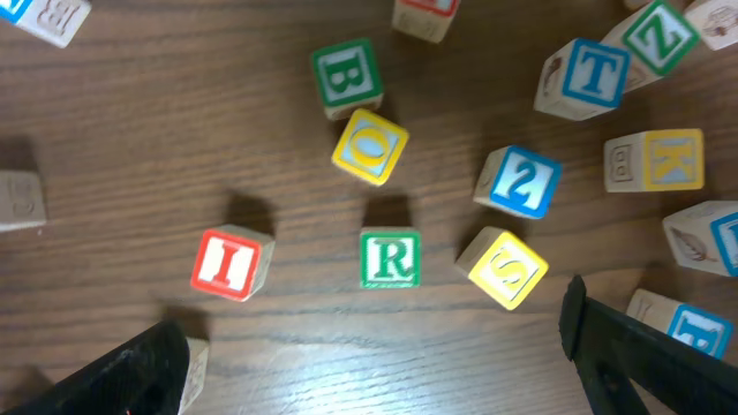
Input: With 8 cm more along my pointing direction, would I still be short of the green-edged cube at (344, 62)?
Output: Yes
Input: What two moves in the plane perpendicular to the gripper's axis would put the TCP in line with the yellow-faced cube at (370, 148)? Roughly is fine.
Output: Go 0 cm to the right and 2 cm up.
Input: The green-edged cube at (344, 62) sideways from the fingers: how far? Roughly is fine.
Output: Around 1 cm to the left.
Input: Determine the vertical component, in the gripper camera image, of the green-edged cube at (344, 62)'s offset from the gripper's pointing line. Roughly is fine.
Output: Looks like 6 cm up.
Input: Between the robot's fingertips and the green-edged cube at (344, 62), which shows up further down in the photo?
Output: The robot's fingertips are further down in the photo.
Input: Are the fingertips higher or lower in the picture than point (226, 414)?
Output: In the picture, the fingertips appear higher than point (226, 414).
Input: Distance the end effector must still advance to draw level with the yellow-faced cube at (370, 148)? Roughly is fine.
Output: 11 cm along the approach axis.
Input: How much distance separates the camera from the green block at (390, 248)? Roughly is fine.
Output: 19 cm from the camera.
